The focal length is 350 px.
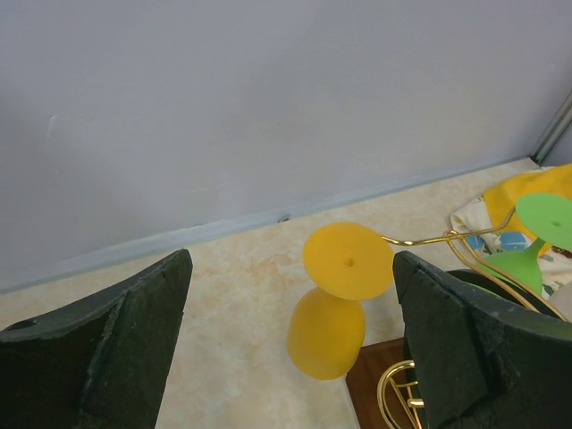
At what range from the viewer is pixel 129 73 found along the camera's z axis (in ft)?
1.34

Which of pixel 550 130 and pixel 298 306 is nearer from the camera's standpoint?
pixel 298 306

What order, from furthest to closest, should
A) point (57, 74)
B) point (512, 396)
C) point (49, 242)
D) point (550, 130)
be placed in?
point (550, 130) > point (49, 242) > point (57, 74) > point (512, 396)

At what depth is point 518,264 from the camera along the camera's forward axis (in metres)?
0.37

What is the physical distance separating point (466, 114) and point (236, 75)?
45.9 centimetres

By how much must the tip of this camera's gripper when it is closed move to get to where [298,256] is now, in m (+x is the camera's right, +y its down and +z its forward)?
(0.013, 0.052, 0.448)

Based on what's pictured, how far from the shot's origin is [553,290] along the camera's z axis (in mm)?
541

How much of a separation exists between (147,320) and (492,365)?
3.68 inches

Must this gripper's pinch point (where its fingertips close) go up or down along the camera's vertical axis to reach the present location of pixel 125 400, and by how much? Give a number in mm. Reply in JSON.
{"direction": "down", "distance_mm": 31}

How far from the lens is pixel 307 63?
47.9 cm

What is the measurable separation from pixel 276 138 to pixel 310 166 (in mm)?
97

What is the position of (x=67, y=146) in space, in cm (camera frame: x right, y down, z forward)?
(-28.5, -8.8, 44.2)

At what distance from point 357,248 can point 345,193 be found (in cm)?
42.4

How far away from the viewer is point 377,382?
1.480 feet

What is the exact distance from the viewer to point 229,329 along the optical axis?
506 mm

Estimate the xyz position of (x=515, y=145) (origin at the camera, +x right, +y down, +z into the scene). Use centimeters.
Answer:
(51.9, -16.1, 79.8)

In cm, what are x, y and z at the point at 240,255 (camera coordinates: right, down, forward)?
(-8.4, 6.8, 59.4)

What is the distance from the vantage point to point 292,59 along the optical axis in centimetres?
46.7

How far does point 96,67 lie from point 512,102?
72.8cm

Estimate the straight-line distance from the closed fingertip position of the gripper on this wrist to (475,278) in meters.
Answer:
0.21

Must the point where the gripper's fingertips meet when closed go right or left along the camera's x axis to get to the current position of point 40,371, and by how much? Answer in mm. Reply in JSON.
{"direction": "left", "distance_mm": 46}

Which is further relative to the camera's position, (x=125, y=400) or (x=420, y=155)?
(x=420, y=155)

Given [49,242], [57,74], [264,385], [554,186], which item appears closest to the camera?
[57,74]

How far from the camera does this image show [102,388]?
82mm

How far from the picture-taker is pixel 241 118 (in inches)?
19.86

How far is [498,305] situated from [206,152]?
487 mm

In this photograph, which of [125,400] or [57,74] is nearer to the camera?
[125,400]
